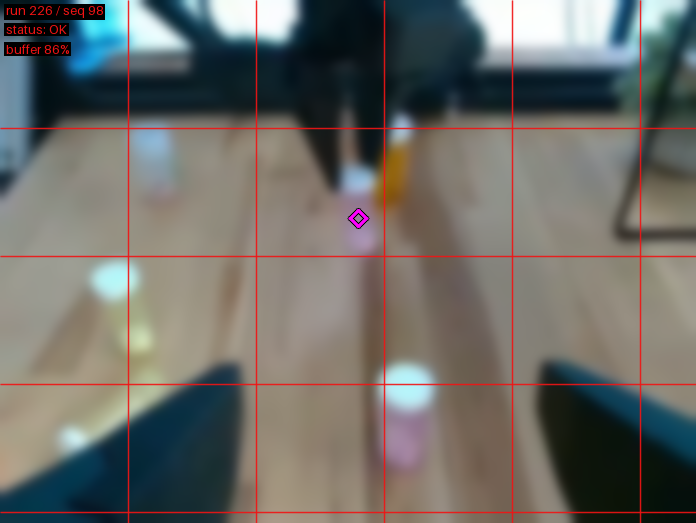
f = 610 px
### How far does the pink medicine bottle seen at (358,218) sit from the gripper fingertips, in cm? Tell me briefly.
Close to 33.6 cm.

